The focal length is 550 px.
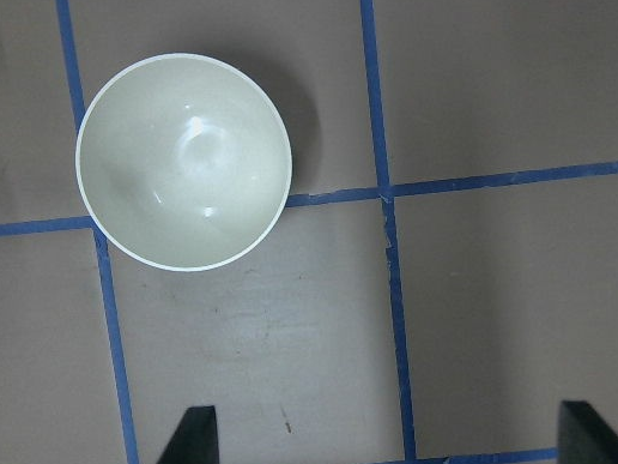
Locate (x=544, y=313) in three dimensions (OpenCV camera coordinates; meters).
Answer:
(0.197, 0.069, 0.457)

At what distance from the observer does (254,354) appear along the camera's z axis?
0.483 metres

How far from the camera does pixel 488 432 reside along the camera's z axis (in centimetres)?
47.7

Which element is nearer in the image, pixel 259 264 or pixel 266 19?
pixel 266 19

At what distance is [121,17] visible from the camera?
44.7 centimetres

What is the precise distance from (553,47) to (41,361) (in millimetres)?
502

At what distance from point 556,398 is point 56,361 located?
431mm

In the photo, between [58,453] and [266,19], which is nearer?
[266,19]

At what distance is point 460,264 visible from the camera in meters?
0.456

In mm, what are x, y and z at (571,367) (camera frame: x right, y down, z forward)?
(223, 115, 462)

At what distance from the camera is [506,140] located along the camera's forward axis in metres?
0.437

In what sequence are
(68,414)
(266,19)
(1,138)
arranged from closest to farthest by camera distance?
(266,19) → (1,138) → (68,414)

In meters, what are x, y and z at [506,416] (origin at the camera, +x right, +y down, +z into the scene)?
(0.170, 0.159, 0.473)

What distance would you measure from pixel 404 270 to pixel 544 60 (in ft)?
0.663

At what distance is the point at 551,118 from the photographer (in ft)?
1.414

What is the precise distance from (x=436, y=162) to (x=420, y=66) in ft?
0.254

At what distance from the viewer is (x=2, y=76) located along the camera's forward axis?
0.462 metres

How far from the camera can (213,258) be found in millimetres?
427

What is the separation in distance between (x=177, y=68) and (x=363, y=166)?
16.0 centimetres

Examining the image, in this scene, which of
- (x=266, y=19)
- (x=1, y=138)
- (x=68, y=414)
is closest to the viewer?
(x=266, y=19)

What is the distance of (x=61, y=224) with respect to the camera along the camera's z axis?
0.478m

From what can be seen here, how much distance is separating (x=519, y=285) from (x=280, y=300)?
0.200 meters

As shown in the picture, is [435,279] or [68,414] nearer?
[435,279]
